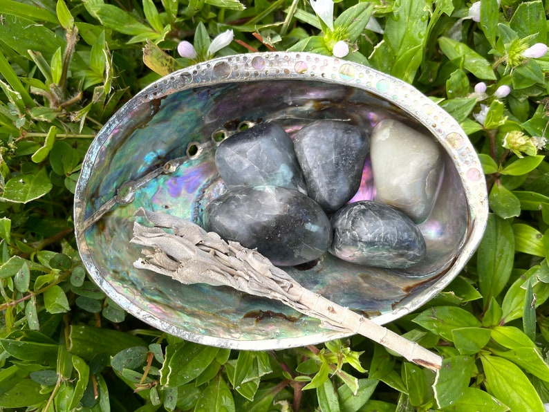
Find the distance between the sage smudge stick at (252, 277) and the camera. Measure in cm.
22.4
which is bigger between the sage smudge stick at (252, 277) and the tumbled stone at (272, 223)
sage smudge stick
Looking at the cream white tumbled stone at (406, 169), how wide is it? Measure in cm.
2.5
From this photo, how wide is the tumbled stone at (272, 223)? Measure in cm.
2.3
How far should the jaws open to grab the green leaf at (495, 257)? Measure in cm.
1.4
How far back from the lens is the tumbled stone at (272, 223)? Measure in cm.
23.2
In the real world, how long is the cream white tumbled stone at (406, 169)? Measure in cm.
3.8
